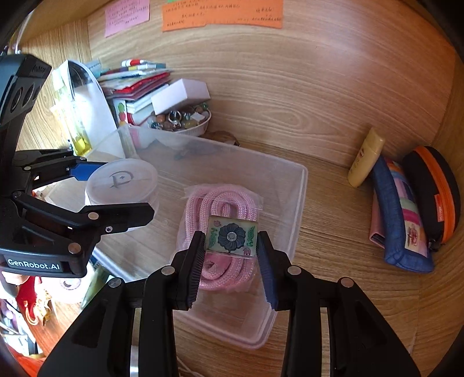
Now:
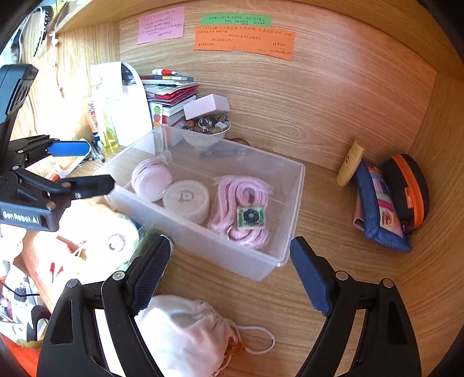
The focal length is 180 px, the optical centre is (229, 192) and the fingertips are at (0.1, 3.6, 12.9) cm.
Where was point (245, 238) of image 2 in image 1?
[221, 277]
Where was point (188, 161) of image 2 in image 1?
[161, 165]
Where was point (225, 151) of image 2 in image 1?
[205, 149]
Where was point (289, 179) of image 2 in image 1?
[287, 183]
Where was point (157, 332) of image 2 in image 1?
out of view
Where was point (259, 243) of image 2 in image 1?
[239, 283]
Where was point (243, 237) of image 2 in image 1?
[219, 277]
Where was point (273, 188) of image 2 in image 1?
[263, 199]
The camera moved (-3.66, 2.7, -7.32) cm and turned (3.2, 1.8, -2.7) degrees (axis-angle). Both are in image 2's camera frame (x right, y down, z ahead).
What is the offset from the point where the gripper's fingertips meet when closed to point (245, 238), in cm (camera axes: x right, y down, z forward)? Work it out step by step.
Match in image 1: (221, 277)
Lens distortion: too large to triangulate
Depth ≈ 21.3 cm
Right of the camera = (x - centre x) · depth / focal length = (245 - 229) · 21.3 / 180 = 1.9 cm
Down from the camera = (y - centre y) · depth / focal length = (238 - 192) · 21.3 / 180 = 5.4 cm
Offset = (right, down, depth) - fingertips = (1.9, 5.4, 21.3) - (0.1, 3.6, 12.9) = (1.8, 1.8, 8.4) cm
Between the fingers? no
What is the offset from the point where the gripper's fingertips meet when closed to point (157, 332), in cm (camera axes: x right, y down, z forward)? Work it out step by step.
Match in image 1: out of view, so can't triangulate
Depth ≈ 11.5 cm
Right of the camera ≈ -6.4 cm
Down from the camera ≈ 12.5 cm
Offset = (right, down, depth) - fingertips = (-6.4, 12.5, 11.5) - (0.1, 3.6, 12.9) = (-6.5, 8.9, -1.4) cm
Between the fingers? no
